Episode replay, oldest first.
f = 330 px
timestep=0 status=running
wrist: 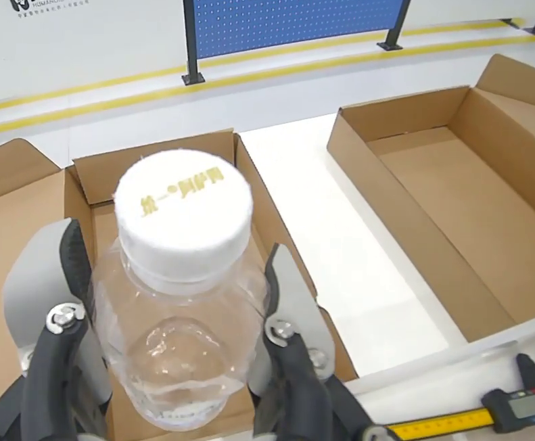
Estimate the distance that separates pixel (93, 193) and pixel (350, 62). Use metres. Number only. 2.497
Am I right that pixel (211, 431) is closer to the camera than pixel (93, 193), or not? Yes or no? Yes.
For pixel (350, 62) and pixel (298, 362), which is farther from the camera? pixel (350, 62)
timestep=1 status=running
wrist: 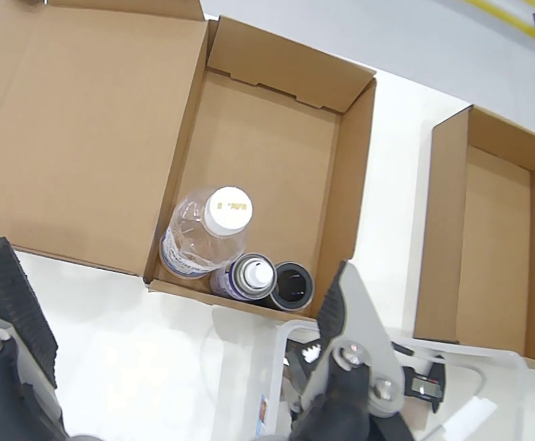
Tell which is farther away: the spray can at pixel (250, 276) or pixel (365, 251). pixel (365, 251)
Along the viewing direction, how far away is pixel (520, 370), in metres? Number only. 0.394
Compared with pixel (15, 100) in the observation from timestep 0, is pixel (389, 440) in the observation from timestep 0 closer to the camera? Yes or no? Yes.
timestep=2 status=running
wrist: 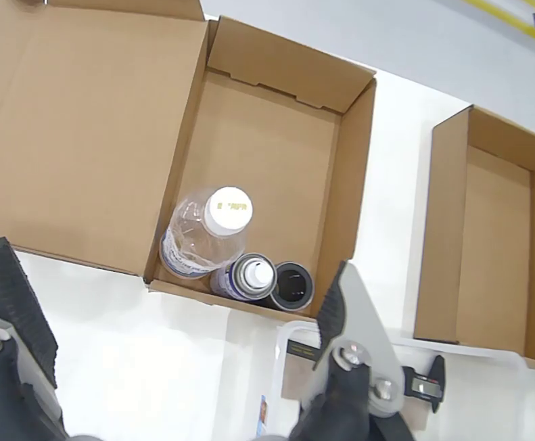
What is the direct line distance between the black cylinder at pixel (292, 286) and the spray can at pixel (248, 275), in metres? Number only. 0.065
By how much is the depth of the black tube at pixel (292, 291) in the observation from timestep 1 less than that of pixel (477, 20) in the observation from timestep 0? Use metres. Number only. 2.633
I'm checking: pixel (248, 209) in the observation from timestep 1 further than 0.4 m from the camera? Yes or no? No.
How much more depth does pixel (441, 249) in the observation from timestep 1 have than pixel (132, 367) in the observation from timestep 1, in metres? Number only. 0.144
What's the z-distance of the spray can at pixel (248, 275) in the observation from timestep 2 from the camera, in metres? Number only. 0.300
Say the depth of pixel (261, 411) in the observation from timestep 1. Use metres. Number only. 0.349
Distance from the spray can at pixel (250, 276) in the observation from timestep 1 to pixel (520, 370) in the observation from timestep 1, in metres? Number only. 0.329
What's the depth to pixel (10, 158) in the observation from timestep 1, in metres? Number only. 0.299
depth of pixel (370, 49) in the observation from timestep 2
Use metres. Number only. 1.758
